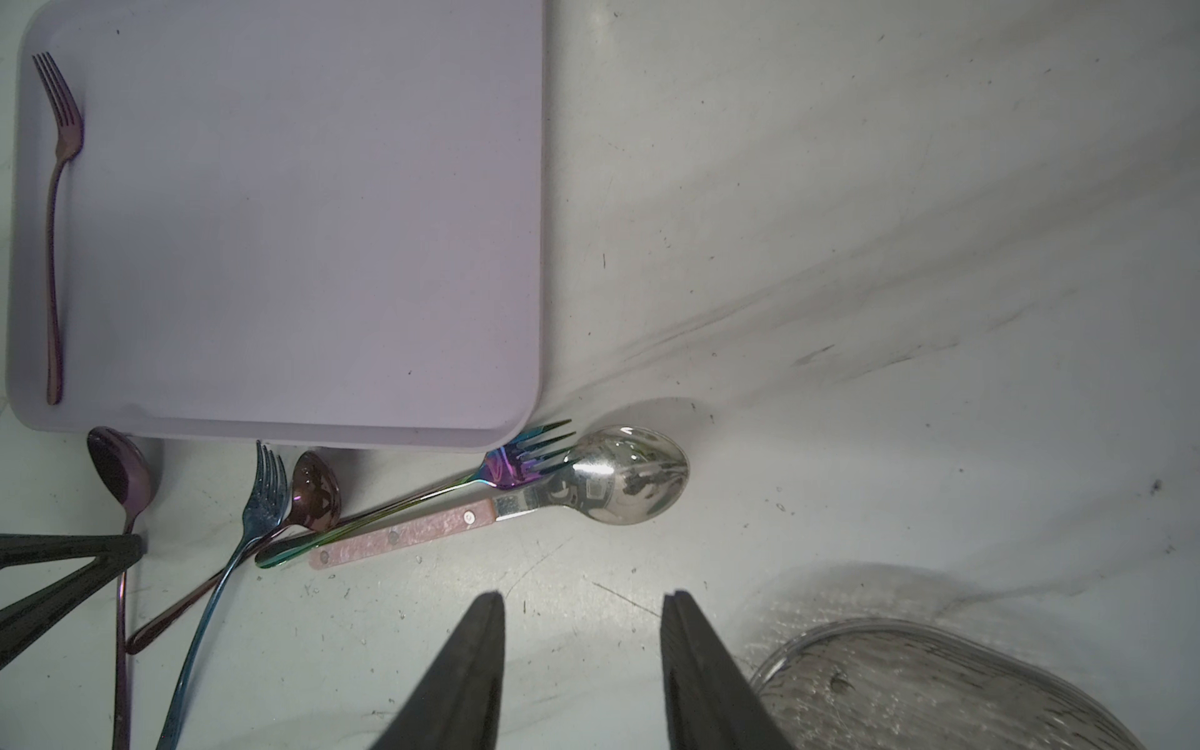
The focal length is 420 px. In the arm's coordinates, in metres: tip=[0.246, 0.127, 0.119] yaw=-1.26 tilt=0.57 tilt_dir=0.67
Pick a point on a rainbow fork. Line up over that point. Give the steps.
Rainbow fork: at (520, 455)
Going straight down, the gripper lands at: (634, 518)
Gap right in the picture ≈ -0.057 m
Gap up in the picture ≈ 0.021 m
Picture right, in the arm's axes = (cos(yaw), sin(yaw)) = (cos(-1.26), sin(-1.26)) = (0.306, -0.952)
Picture up, in the arm's axes = (-sin(yaw), cos(yaw)) = (0.952, 0.306)
Move = gap right · picture right + gap up · picture up = -0.057 · (0.306, -0.952) + 0.021 · (0.952, 0.306) = (0.003, 0.061) m
New position = tip + move = (0.246, 0.127) + (0.003, 0.061) = (0.249, 0.188) m
Distance to move = √(0.003² + 0.061²) = 0.061 m
Lined up before the move (within 0.02 m)? 0.061 ≥ 0.02, so no
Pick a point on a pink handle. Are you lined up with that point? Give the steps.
Pink handle: at (624, 473)
Going straight down, the gripper lands at: (634, 518)
Gap right in the picture ≈ -0.003 m
Gap up in the picture ≈ 0.018 m
Picture right, in the arm's axes = (cos(yaw), sin(yaw)) = (cos(-1.26), sin(-1.26)) = (0.306, -0.952)
Picture up, in the arm's axes = (-sin(yaw), cos(yaw)) = (0.952, 0.306)
Move = gap right · picture right + gap up · picture up = -0.003 · (0.306, -0.952) + 0.018 · (0.952, 0.306) = (0.016, 0.008) m
New position = tip + move = (0.246, 0.127) + (0.016, 0.008) = (0.262, 0.135) m
Distance to move = √(0.016² + 0.008²) = 0.018 m
Lined up (within 0.02 m)? 0.018 < 0.02, so yes
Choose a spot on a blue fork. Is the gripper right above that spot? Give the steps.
Blue fork: at (262, 493)
Going straight down, the gripper lands at: (634, 518)
Gap right in the picture ≈ -0.212 m
Gap up in the picture ≈ -0.003 m
Picture right, in the arm's axes = (cos(yaw), sin(yaw)) = (cos(-1.26), sin(-1.26)) = (0.306, -0.952)
Picture up, in the arm's axes = (-sin(yaw), cos(yaw)) = (0.952, 0.306)
Move = gap right · picture right + gap up · picture up = -0.212 · (0.306, -0.952) + (-0.003) · (0.952, 0.306) = (-0.068, 0.201) m
New position = tip + move = (0.246, 0.127) + (-0.068, 0.201) = (0.178, 0.328) m
Distance to move = √((-0.068)² + 0.201²) = 0.212 m
Lined up (within 0.02 m)? 0.212 ≥ 0.02, so no
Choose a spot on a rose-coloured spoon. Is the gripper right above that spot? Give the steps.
Rose-coloured spoon: at (317, 490)
Going straight down, the gripper lands at: (634, 518)
Gap right in the picture ≈ -0.169 m
Gap up in the picture ≈ 0.001 m
Picture right, in the arm's axes = (cos(yaw), sin(yaw)) = (cos(-1.26), sin(-1.26)) = (0.306, -0.952)
Picture up, in the arm's axes = (-sin(yaw), cos(yaw)) = (0.952, 0.306)
Move = gap right · picture right + gap up · picture up = -0.169 · (0.306, -0.952) + 0.001 · (0.952, 0.306) = (-0.051, 0.161) m
New position = tip + move = (0.246, 0.127) + (-0.051, 0.161) = (0.195, 0.288) m
Distance to move = √((-0.051)² + 0.161²) = 0.169 m
Lined up (within 0.02 m)? 0.169 ≥ 0.02, so no
